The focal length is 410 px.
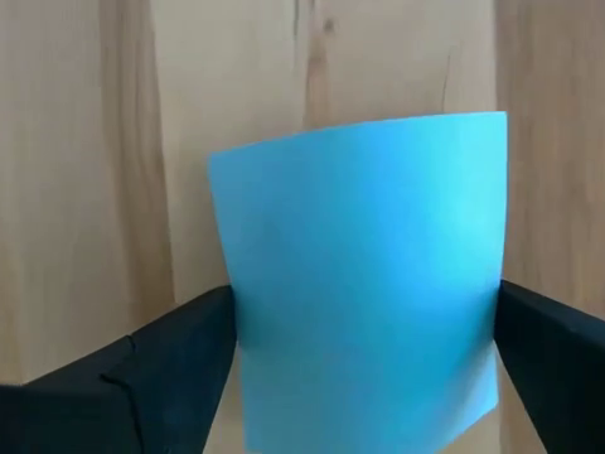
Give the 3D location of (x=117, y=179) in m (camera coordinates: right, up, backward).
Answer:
(-0.046, 0.012, -0.105)

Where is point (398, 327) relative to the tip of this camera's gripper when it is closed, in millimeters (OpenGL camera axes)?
(1, -1, 28)

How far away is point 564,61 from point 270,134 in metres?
0.076

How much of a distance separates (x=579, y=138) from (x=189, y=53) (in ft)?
0.329

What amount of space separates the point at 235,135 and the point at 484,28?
2.66 inches

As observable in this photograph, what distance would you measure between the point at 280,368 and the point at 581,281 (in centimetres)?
8.1

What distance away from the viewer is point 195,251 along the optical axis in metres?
0.105

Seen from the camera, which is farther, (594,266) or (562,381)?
(594,266)

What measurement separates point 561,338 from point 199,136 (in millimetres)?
91

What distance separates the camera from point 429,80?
0.328 feet

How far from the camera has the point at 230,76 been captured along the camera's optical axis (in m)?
0.102

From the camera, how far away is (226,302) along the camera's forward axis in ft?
0.314

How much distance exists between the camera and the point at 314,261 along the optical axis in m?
0.080

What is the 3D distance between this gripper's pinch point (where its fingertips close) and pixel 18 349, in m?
0.092

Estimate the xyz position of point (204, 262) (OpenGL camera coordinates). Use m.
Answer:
(-0.024, -0.009, -0.105)

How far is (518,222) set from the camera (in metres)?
0.102

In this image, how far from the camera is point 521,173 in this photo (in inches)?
3.97

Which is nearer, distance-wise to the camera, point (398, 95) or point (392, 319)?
point (392, 319)

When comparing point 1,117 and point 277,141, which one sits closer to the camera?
point 277,141

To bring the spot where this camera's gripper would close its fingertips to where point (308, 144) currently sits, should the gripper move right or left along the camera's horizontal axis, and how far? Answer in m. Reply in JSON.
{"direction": "left", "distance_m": 0.017}

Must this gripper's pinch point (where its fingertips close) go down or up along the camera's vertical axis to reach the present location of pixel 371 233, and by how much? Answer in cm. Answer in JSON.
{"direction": "up", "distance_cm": 1.8}

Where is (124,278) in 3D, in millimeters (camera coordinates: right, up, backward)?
(-45, -13, -106)

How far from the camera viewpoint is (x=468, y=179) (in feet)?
0.257

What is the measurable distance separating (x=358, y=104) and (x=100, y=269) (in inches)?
3.03

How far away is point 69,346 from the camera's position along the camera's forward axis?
0.108m
